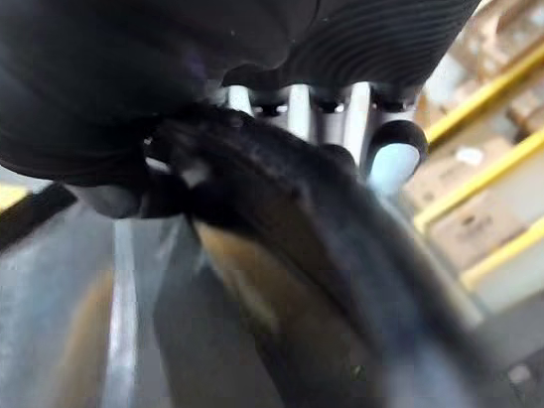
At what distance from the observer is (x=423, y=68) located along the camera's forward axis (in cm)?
8.5

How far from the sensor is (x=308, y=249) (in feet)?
0.215

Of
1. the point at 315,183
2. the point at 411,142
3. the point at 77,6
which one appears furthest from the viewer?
the point at 411,142

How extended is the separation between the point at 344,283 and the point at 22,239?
0.633 feet

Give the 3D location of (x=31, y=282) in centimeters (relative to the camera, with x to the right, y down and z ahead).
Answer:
(-12.7, 4.2, 16.2)

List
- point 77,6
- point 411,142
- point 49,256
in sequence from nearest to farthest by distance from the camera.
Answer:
1. point 77,6
2. point 411,142
3. point 49,256

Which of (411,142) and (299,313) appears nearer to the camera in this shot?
(299,313)

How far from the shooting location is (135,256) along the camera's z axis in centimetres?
11.4

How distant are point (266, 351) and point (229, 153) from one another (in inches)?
1.96

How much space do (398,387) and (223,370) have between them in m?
0.046

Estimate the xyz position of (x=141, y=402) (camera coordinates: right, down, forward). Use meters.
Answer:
(-0.037, 0.057, 0.088)

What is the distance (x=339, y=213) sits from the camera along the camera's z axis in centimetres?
6.1

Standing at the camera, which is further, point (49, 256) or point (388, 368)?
point (49, 256)

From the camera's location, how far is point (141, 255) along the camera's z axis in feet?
0.368

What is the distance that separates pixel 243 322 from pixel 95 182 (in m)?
0.052

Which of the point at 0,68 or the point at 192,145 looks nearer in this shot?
the point at 0,68

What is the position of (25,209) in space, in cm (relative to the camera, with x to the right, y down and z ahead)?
(-15.1, 0.4, 18.8)

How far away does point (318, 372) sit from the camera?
67 millimetres

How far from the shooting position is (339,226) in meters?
0.061

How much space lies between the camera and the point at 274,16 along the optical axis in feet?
0.170

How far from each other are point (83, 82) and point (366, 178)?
0.321ft

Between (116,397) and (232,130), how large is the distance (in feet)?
0.279

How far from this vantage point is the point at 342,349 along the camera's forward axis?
6.3cm
